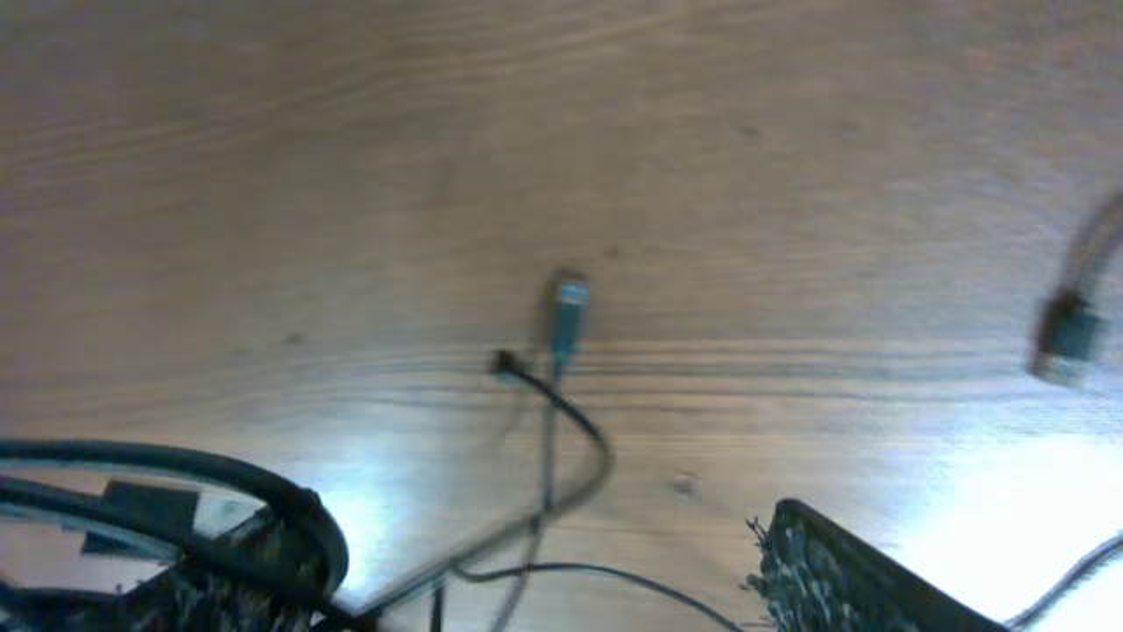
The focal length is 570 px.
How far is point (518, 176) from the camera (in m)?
0.285
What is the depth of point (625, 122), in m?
0.264
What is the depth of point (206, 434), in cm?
38.7
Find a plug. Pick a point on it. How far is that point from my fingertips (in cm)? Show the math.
Where the fingertips would meet: pixel (555, 524), depth: about 9.5 cm
Plug: pixel (1065, 334), depth: about 22.4 cm
Ahead = object depth - fingertip depth = 22.4 - 9.5 = 12.9 cm
Right of the fingertips: about 20.2 cm
Down from the fingertips: about -2.7 cm
Total distance = sqrt(ahead^2 + right^2 + down^2) = sqrt(12.9^2 + 20.2^2 + (-2.7)^2) = 24.1 cm
